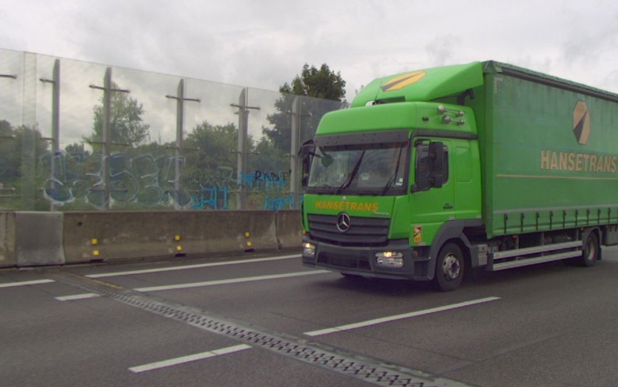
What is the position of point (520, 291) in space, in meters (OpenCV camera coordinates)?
(3.33, 1.48, 9.74)

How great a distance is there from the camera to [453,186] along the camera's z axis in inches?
383

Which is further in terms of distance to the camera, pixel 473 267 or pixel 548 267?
pixel 548 267

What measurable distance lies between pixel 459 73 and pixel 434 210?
2.40 m

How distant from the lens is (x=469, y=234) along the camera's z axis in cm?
999

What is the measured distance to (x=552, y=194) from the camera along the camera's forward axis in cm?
1178

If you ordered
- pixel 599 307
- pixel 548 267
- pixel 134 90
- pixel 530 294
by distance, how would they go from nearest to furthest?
pixel 599 307 < pixel 530 294 < pixel 548 267 < pixel 134 90

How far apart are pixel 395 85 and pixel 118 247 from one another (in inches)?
255

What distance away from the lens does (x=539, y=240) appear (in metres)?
12.2

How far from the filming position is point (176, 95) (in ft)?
48.2

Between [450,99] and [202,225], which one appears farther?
[202,225]

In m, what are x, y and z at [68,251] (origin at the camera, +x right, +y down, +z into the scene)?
(-4.79, 1.12, 11.68)

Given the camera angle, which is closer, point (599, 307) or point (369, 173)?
point (599, 307)

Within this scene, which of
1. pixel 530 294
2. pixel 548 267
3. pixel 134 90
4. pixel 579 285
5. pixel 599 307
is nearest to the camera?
pixel 599 307

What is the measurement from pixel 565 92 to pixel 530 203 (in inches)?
97.8

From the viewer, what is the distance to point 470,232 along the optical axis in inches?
439

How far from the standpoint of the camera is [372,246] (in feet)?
31.3

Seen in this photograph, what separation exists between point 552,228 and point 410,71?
4.03m

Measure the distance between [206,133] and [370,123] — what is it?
45926 millimetres

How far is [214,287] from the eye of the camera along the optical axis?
9.52m

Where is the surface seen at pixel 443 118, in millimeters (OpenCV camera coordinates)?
(2111, -1137, 9682)

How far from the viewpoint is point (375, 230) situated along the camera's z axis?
9496 mm

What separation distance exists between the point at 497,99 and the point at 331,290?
4239 mm
